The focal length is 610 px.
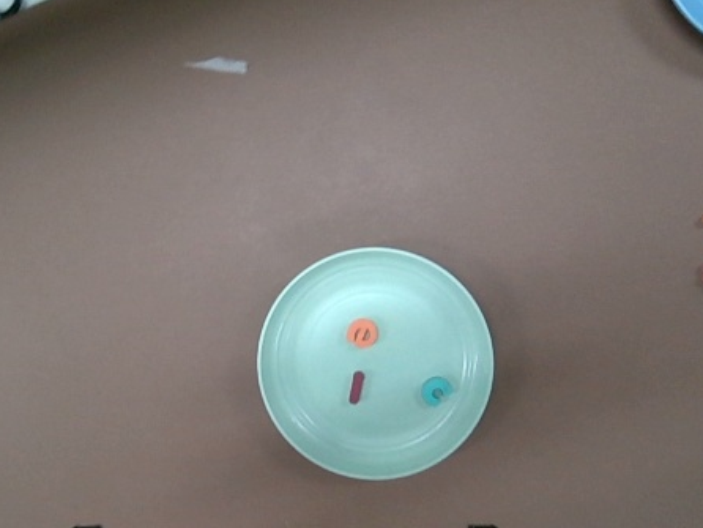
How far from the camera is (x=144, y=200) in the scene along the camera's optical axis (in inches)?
20.99

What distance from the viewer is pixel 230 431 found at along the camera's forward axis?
0.54 meters

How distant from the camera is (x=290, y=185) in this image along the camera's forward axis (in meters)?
0.53

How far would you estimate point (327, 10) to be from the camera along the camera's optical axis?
0.52 m

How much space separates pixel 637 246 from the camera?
523mm

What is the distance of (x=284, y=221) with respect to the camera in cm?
53.1

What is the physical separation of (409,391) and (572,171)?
231 millimetres

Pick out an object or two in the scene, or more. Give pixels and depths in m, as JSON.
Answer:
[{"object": "green plate", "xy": [297, 404], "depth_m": 0.524}]

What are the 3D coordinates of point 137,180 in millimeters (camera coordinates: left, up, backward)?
(187, 73, -533)

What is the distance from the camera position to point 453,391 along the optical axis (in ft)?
1.72

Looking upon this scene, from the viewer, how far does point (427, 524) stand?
0.54 meters

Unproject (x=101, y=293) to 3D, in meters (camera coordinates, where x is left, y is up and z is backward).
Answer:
(0.224, -0.027, -0.537)

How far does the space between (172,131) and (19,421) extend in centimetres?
30.2

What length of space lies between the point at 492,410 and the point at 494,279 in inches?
4.51

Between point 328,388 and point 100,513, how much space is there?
9.78 inches
